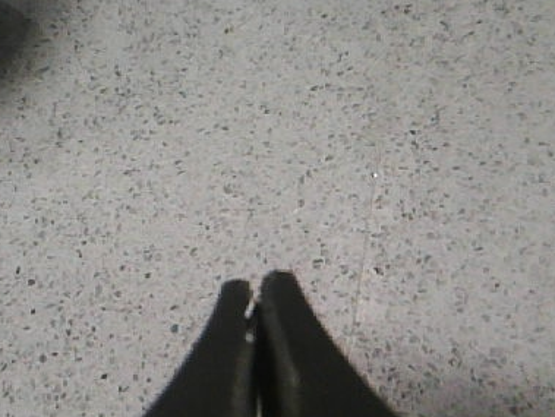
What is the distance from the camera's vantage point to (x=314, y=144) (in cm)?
28.9

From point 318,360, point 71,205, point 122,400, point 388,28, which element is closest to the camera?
point 318,360

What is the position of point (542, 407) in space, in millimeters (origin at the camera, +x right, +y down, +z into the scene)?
(84, 63, 242)

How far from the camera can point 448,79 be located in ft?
0.979

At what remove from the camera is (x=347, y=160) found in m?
0.285

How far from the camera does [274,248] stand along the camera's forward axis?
27.1cm

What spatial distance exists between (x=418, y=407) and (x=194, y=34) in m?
0.180

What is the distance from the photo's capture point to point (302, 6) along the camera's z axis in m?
0.320

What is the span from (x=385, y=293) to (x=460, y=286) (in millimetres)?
26

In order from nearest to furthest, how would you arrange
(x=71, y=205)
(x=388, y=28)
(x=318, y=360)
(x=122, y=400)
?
1. (x=318, y=360)
2. (x=122, y=400)
3. (x=71, y=205)
4. (x=388, y=28)

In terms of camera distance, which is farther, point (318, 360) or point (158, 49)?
point (158, 49)

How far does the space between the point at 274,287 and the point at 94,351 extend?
6.58 inches

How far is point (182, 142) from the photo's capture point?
294mm

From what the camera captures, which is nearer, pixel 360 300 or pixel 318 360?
pixel 318 360

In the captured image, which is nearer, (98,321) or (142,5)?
(98,321)

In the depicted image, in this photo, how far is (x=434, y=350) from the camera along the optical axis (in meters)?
0.252

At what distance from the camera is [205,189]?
28.4 centimetres

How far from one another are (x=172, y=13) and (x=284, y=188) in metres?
0.105

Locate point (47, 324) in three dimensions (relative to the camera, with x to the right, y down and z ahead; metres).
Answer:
(-0.083, 0.042, 0.265)

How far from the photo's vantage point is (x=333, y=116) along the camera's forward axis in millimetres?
294

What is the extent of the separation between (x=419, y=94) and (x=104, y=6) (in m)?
0.151

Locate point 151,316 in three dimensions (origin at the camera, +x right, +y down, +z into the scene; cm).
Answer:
(-4.5, 3.9, 26.3)

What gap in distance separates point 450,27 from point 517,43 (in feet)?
0.093
